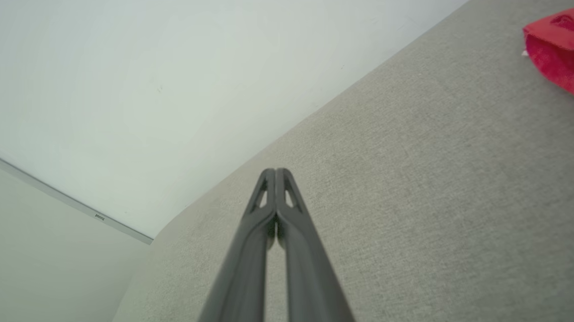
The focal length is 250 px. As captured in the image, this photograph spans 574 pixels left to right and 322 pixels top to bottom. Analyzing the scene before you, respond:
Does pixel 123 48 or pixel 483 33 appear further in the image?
pixel 123 48

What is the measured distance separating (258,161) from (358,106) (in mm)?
239

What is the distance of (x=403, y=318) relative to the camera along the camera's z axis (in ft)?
0.565

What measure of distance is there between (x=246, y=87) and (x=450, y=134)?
0.500 metres

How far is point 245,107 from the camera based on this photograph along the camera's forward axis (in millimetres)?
662

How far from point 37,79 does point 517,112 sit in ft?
3.296

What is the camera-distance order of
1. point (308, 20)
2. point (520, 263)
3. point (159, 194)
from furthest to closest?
point (159, 194) → point (308, 20) → point (520, 263)

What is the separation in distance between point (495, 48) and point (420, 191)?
0.181 meters

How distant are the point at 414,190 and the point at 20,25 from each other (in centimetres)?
91.6

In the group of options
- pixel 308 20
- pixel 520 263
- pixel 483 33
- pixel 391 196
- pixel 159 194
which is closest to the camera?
pixel 520 263

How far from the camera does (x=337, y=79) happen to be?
1.989 ft

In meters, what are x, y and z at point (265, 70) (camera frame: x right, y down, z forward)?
(-0.054, -0.224, 0.599)

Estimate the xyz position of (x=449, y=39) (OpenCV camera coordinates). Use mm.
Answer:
(211, -158, 323)

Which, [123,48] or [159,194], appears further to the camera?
[159,194]

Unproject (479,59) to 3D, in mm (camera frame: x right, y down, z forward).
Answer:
(204, -108, 264)

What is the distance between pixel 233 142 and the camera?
73.6 centimetres

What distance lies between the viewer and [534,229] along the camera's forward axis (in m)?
0.153

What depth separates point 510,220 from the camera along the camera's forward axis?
0.164m

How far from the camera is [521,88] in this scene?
0.694ft

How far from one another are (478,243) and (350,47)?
19.79 inches

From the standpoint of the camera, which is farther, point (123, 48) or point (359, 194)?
point (123, 48)

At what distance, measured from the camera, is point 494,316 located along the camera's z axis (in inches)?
5.65

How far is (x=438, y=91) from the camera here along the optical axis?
0.902 ft
